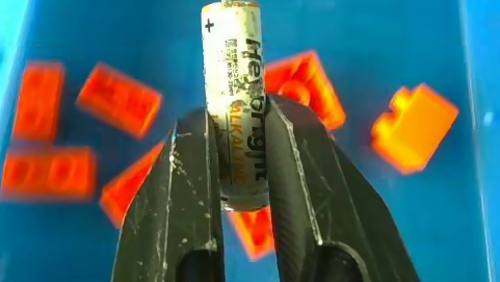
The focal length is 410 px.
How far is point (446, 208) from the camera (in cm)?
16.4
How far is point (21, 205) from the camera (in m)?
0.154
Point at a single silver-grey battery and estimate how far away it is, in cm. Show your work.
Pixel: (234, 85)
Edges: (230, 0), (241, 212)
Apparent span = √((241 - 230)² + (212 - 0)²) = 212 px
Real span ≈ 4.9 cm
Depth = focal length × real span / apparent span = 410 × 4.9 / 212 = 9.5 cm
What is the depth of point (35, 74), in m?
0.162
